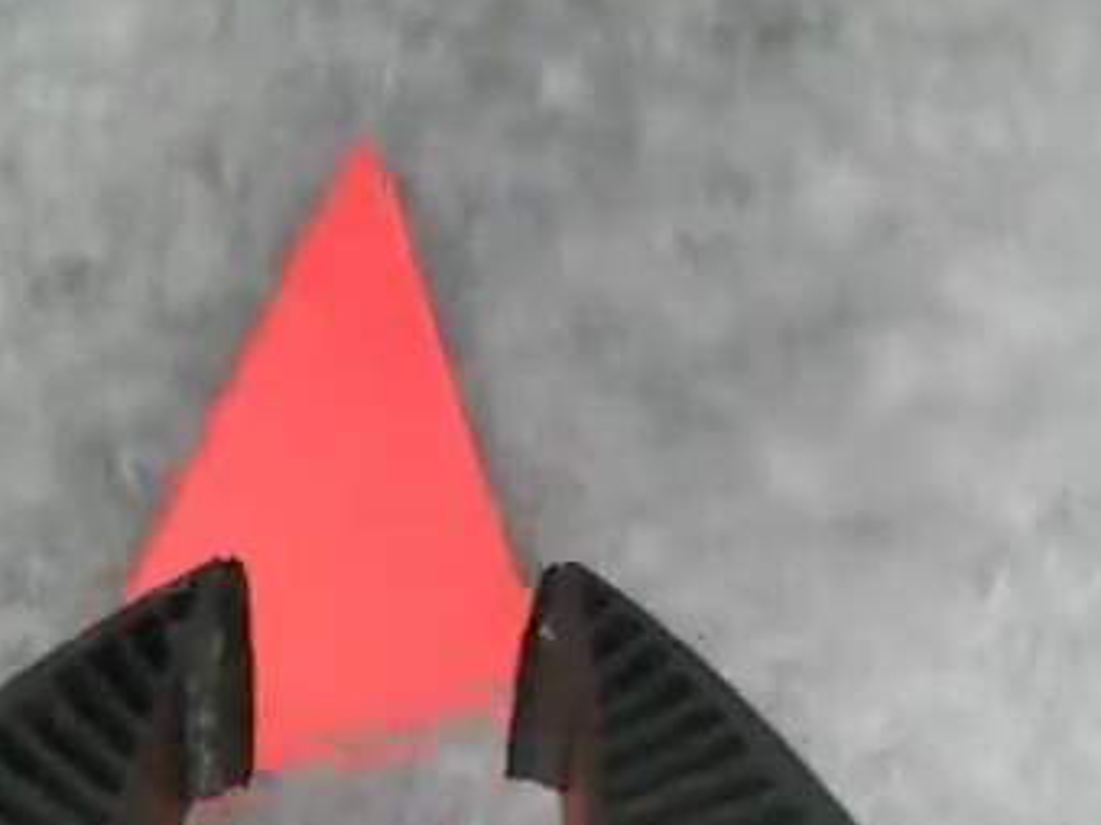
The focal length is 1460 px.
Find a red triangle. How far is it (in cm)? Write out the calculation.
Pixel: (342, 459)
Edge pixels: (158, 519), (467, 419)
Size in the image = √((467 - 158)² + (519 - 419)²) = 325 px
Real size ≈ 3.8 cm
Distance = focal length × real size / size in the image = 1460 × 3.8 / 325 = 17.1 cm
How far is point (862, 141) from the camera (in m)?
0.167
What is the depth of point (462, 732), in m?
0.184
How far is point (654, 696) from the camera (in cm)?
11.3
